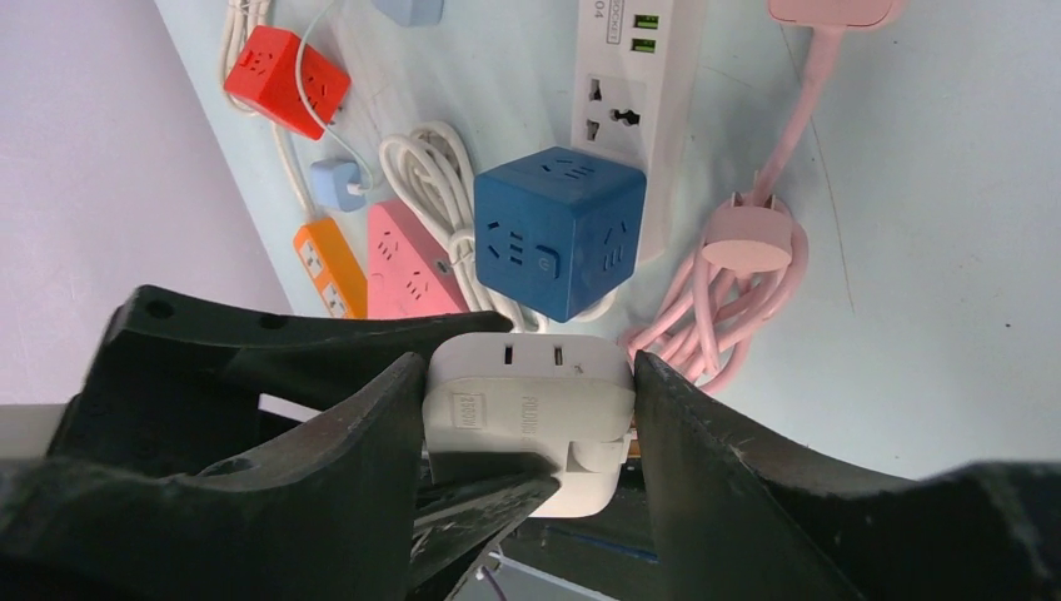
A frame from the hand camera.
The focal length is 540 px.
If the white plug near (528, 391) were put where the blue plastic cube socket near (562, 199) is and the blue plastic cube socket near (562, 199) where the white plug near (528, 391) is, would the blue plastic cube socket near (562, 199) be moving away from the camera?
no
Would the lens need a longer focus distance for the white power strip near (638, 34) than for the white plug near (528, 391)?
yes
